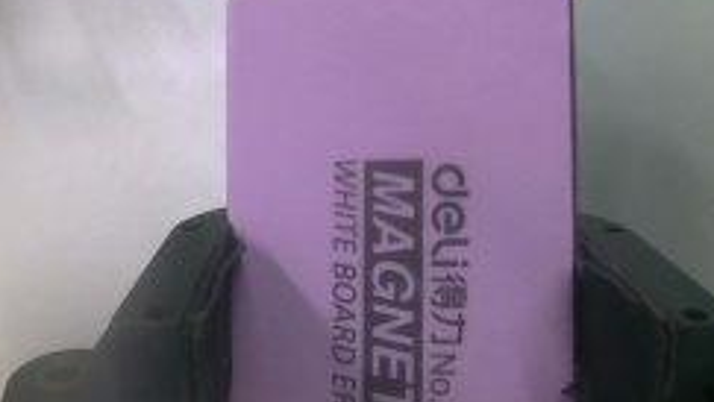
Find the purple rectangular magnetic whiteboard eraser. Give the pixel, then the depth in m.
(398,203), 0.080 meters
